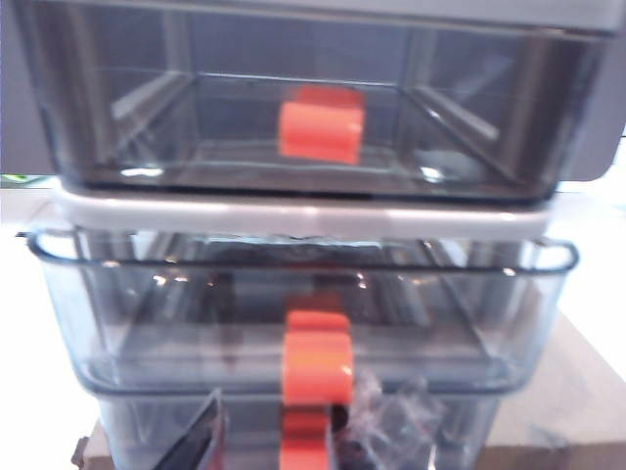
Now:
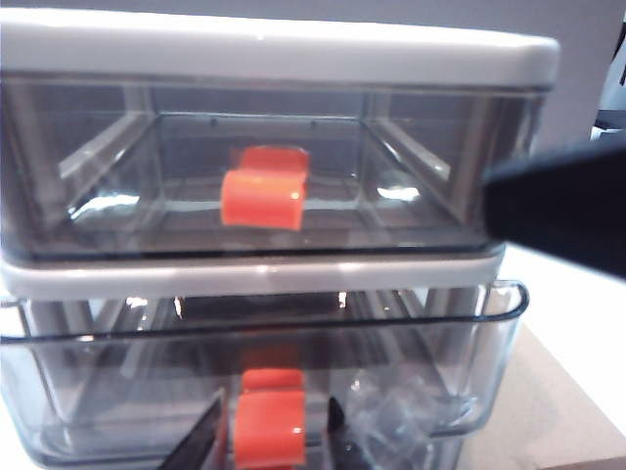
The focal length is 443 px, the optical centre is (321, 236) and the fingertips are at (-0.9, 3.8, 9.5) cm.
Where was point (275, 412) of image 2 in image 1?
[322, 352]
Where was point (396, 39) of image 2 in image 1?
out of view
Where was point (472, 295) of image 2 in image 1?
[517, 252]
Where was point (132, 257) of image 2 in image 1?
[184, 190]
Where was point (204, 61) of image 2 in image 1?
out of view
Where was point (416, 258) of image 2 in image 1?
[463, 208]
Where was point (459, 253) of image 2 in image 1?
[507, 206]
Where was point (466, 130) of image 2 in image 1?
[518, 83]
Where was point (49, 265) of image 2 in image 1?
[103, 194]
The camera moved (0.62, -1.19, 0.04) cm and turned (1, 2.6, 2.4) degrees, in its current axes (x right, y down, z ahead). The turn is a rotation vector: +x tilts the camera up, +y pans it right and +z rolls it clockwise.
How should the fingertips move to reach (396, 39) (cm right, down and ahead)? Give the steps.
Same point in image 1: out of view, so can't triangulate
Depth ≈ 9.0 cm
Right of the camera = (x - centre x) · depth / focal length = (396 - 321) · 9.0 / 443 = 1.5 cm
Down from the camera = (y - centre y) · depth / focal length = (39 - 236) · 9.0 / 443 = -4.0 cm
From the fingertips = (right, down, depth) - fingertips = (1.5, -4.0, 9.0) - (-0.9, 3.8, 9.5) = (2.4, -7.8, -0.5) cm
Would closing now pinch that exact spot? no
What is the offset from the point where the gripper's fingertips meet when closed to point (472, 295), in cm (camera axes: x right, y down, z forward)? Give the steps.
Same point in image 1: (517, 252)
Lens distortion: small
Without the rotation = (517, 252) rotated by (-1, -2.6, -2.4) degrees = (494, 252)
Disparity in y = 252 - 295 = -43 px
Pixels from centre = 252 - 236 = 16 px
Depth = (focal length · move down - pixels from centre · move ahead) / disparity = (443 · (-1.19) - 16 · 0.04) / (-43) = (-527.17 - 0.64) / (-43) = -527.81 / (-43) = 12.3 cm
Right of the camera = (x - centre x) · depth / focal length = (472 - 321) · 12.3 / 443 = 4.2 cm
Down from the camera = (y - centre y) · depth / focal length = (295 - 236) · 12.3 / 443 = 1.6 cm
From the fingertips = (right, down, depth) - fingertips = (4.2, 1.6, 12.3) - (-0.9, 3.8, 9.5) = (5.1, -2.2, 2.8) cm
Would closing now pinch that exact spot? no
